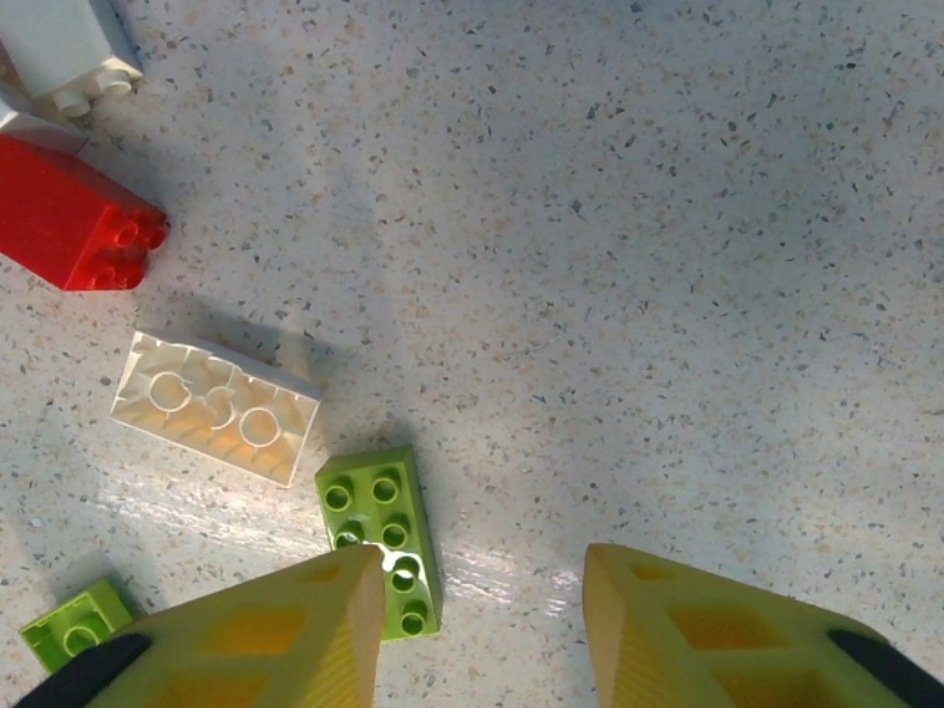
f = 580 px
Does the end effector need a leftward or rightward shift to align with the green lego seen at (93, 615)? Left, as far as I can tell.
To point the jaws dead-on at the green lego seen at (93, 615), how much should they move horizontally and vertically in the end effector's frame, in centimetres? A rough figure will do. Go 14 cm left and 11 cm down.
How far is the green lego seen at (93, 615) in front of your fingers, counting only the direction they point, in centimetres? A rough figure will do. Something like 8 cm.
